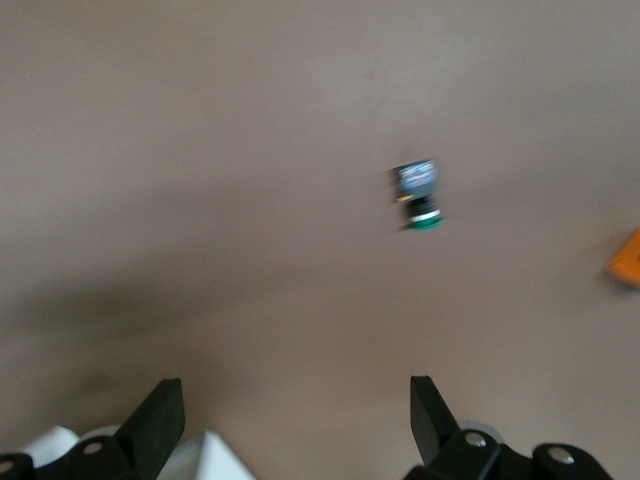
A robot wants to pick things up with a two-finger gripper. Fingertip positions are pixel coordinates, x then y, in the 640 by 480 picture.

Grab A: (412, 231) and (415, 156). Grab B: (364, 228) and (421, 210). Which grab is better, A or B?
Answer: A

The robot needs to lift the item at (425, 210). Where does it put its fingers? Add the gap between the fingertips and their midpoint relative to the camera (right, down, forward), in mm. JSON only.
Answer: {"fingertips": [[390, 200], [434, 190]], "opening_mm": 56, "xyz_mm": [109, -56, 466]}

